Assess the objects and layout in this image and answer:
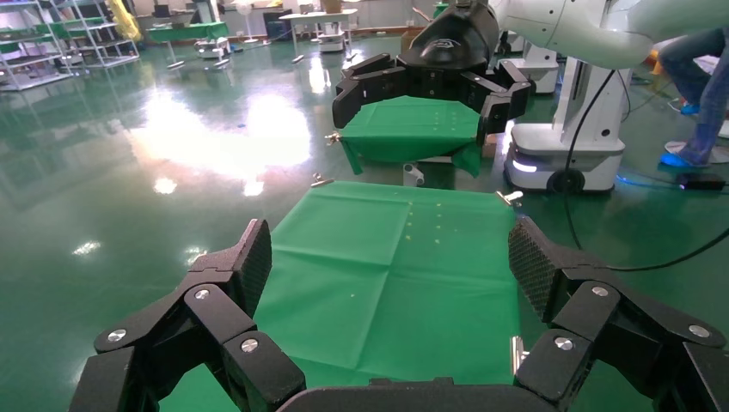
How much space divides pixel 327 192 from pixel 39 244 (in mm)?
1761

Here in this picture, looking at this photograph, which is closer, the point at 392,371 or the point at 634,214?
the point at 392,371

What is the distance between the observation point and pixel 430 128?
1.419 metres

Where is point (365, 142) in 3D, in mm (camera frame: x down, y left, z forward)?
(-254, -1, 1386)

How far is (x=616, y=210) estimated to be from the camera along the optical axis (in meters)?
1.713

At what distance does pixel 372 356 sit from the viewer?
2.007 feet

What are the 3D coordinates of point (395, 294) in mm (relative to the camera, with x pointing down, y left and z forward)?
(162, -58, 718)

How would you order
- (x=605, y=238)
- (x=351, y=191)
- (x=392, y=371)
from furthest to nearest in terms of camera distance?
(x=605, y=238) → (x=351, y=191) → (x=392, y=371)

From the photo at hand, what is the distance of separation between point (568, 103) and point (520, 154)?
0.991 feet

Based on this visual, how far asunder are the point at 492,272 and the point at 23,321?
1774 millimetres

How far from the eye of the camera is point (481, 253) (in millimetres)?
805

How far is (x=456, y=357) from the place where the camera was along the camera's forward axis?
1.982ft

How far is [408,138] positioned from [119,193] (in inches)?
74.83

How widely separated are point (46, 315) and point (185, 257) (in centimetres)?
54.8

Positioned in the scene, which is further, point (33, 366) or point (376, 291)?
point (33, 366)

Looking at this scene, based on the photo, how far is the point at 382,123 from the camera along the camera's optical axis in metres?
1.460

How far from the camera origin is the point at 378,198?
1.003 meters

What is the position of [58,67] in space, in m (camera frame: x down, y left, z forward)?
(-1.940, 4.142, 5.007)

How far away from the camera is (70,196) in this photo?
7.382 feet

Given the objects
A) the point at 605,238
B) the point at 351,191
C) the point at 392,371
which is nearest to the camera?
the point at 392,371

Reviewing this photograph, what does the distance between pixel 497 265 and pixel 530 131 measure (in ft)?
4.474

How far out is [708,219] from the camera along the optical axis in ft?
5.432

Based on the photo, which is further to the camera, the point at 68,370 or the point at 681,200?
the point at 681,200
